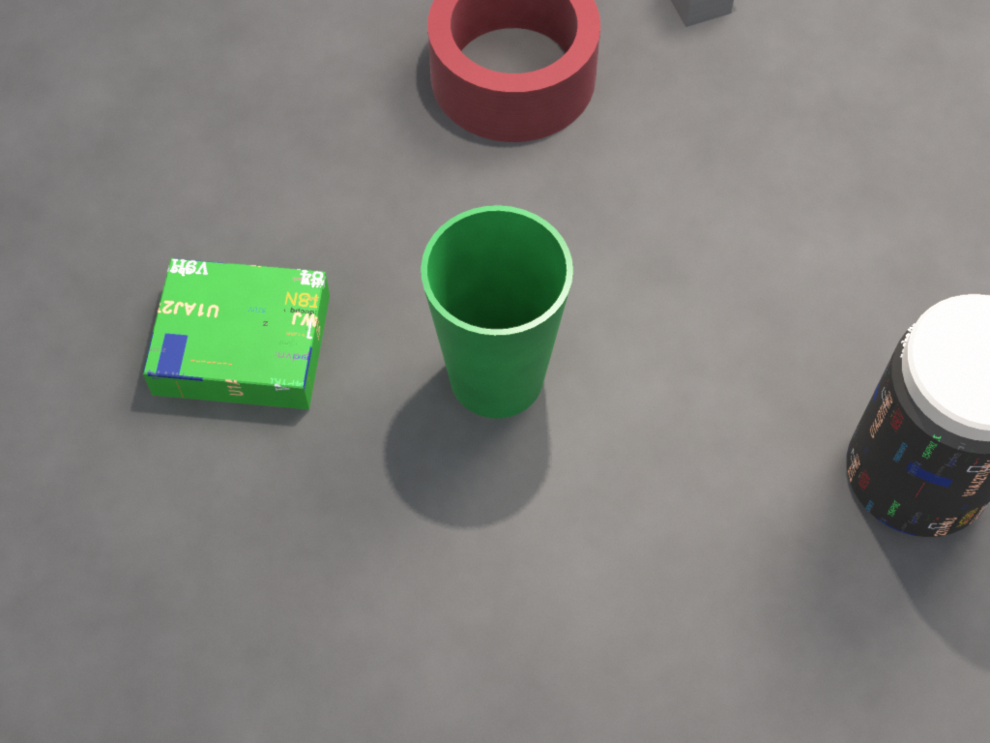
From where the picture was taken, the cup near <495, 292> is about 79.8 cm away.
The scene depth at point <294, 392> is 79.8 cm.
The image puts the box near <238, 334> at a depth of 80.7 cm.
